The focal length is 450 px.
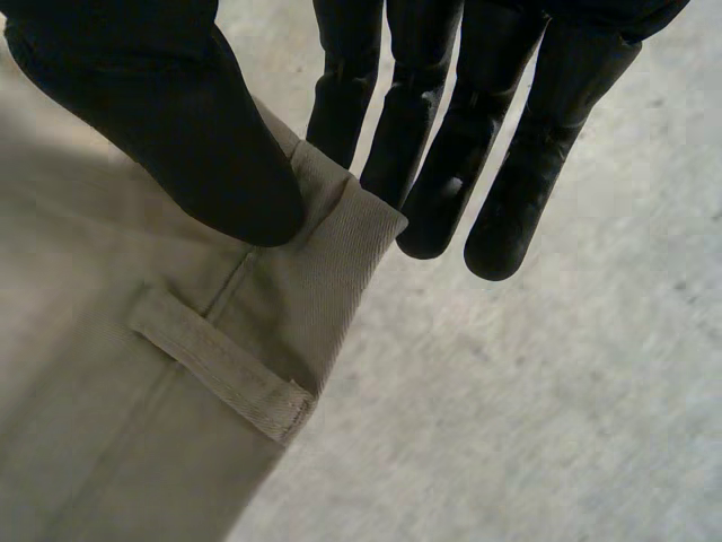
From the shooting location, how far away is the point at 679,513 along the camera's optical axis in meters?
0.591

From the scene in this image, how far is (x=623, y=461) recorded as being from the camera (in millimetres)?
614

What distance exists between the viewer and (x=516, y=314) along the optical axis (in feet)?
2.242

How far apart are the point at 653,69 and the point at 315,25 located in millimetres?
623

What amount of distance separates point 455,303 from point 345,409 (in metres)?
0.236

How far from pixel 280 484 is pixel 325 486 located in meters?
0.070

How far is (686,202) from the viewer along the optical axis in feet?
2.285

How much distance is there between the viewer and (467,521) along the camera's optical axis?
2.037ft

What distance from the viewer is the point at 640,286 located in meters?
0.670

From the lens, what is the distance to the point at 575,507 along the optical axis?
1.995 feet

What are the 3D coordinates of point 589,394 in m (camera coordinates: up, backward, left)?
(-0.185, -0.641, -0.338)

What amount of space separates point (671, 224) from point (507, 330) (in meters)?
0.312

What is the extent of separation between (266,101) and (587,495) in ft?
2.748

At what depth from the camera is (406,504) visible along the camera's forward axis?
2.090ft

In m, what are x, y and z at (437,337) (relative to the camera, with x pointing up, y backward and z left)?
(-0.108, -0.691, -0.124)

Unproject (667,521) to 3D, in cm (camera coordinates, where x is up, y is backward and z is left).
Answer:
(-34.0, -59.0, -41.5)

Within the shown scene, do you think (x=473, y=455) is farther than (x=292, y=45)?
No

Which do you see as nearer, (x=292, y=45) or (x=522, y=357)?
(x=522, y=357)

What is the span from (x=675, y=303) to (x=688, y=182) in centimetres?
20.3

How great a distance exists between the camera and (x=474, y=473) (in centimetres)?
63.5
